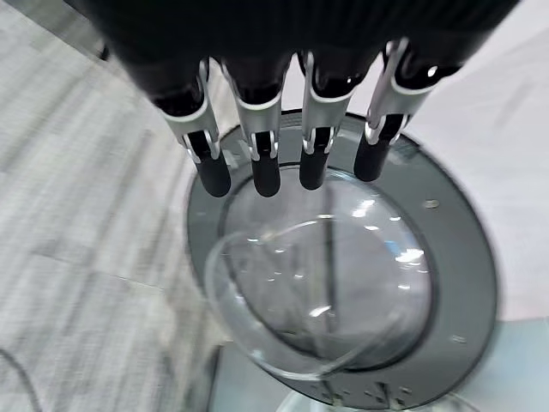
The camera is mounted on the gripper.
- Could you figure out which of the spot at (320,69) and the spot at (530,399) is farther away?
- the spot at (530,399)
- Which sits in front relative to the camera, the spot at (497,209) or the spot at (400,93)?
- the spot at (400,93)
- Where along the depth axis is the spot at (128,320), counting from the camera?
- 0.560 meters
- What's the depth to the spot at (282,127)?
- 0.293 meters
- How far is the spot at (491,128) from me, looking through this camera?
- 0.841 meters
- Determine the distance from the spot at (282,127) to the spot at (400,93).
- 0.224 meters
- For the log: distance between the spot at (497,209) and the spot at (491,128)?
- 0.283 meters
